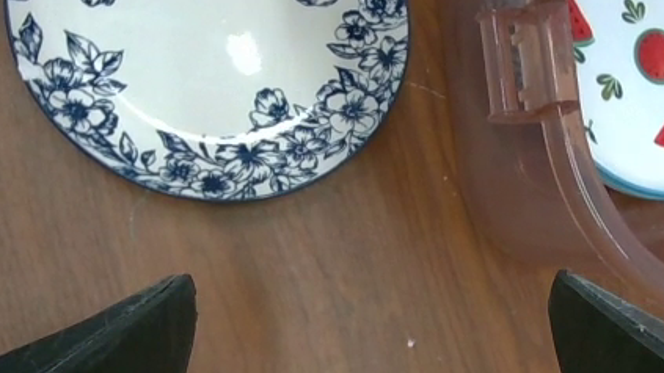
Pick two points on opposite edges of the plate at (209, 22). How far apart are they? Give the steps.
Actual size: about 21.4 cm
Edge pixels: (7, 14), (407, 14)
Apparent size = 407 - 7 = 400 px
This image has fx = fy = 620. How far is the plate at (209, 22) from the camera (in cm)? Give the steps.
Depth = focal length * actual size / apparent size = 620 * 21.4 / 400 = 33.2 cm
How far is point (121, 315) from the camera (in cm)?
11.3
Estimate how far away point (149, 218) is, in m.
0.339
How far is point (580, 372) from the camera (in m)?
0.128
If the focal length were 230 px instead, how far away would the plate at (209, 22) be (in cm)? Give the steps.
Depth = focal length * actual size / apparent size = 230 * 21.4 / 400 = 12.3 cm
